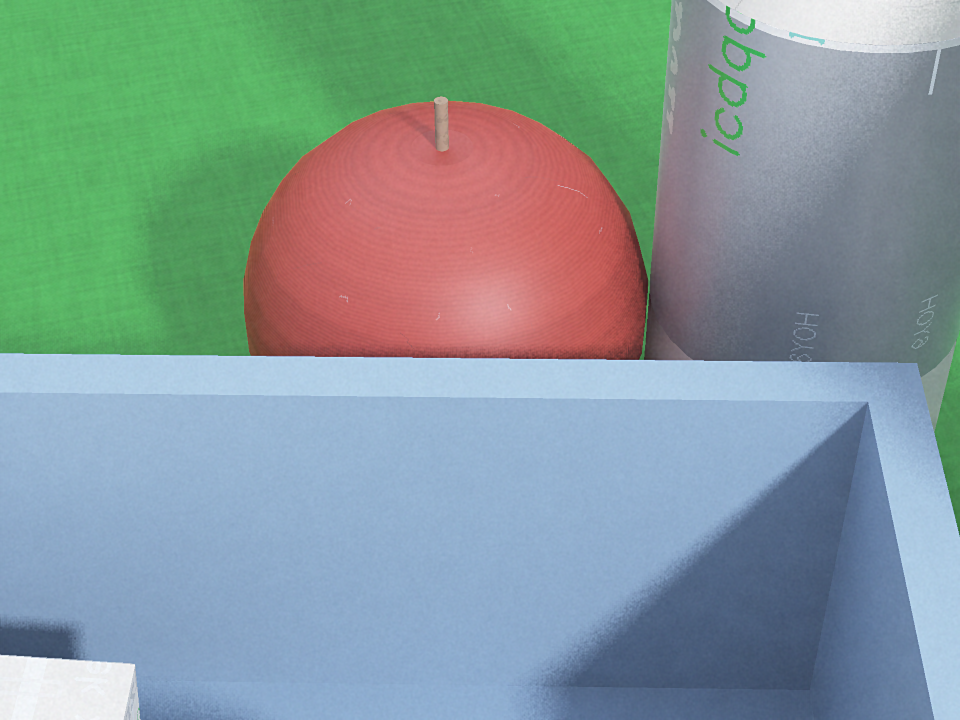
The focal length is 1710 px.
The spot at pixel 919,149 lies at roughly 27.5 cm from the camera.
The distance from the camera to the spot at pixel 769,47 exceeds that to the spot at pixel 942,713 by 5.0 cm.
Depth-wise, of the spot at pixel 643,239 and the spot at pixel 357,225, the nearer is the spot at pixel 357,225.
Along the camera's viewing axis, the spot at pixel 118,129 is 44.6 cm out.
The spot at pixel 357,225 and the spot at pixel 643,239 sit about 12.2 cm from each other.
